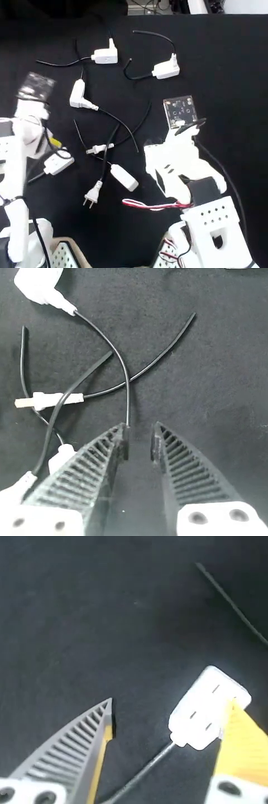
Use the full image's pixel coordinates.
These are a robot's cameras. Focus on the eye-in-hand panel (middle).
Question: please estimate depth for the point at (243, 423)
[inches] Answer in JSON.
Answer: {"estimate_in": 8}

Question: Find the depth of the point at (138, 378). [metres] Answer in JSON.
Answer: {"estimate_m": 0.22}

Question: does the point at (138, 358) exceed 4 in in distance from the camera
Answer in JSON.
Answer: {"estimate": true}

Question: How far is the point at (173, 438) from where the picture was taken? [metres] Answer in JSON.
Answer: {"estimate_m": 0.12}

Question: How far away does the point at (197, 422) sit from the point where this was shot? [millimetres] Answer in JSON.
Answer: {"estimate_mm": 203}

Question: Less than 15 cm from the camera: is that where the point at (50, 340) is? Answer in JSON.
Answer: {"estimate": false}

